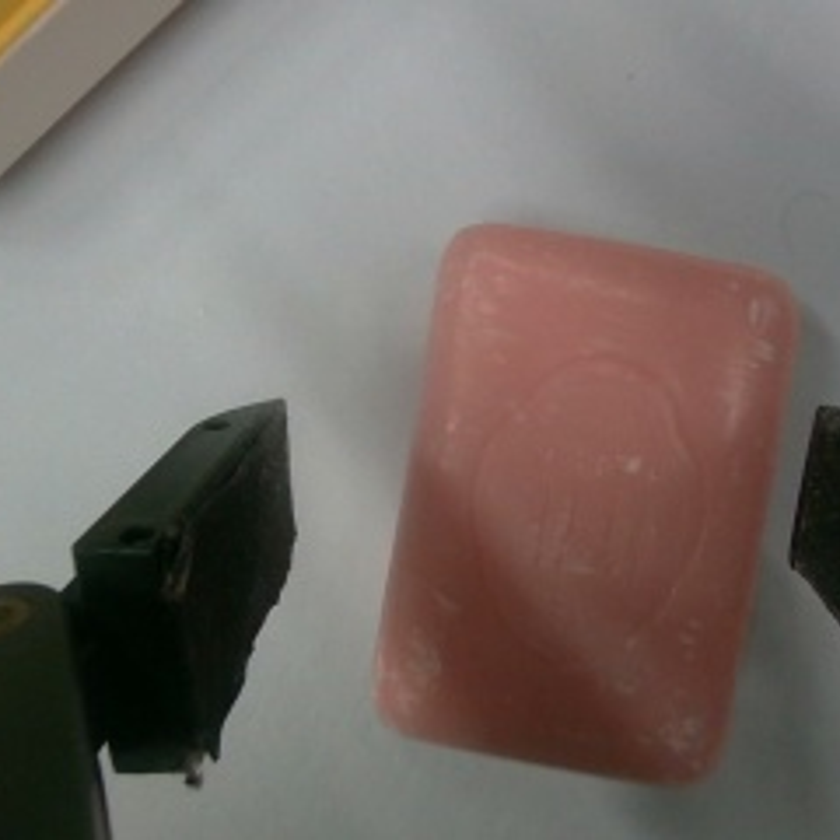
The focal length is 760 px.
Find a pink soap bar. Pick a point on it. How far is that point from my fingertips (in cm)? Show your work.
Where the fingertips would meet: pixel (527, 463), depth: about 11.2 cm
Pink soap bar: pixel (610, 355), depth: about 10.6 cm
Forward = object depth - fingertip depth = 10.6 - 11.2 = -0.6 cm
Right of the fingertips: about 1.1 cm
Down from the fingertips: about -1.5 cm
Distance = sqrt(forward^2 + right^2 + down^2) = sqrt((-0.6)^2 + 1.1^2 + (-1.5)^2) = 2.0 cm
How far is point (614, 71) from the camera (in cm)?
13.4
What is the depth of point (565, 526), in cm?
10.7
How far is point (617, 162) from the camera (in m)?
0.134
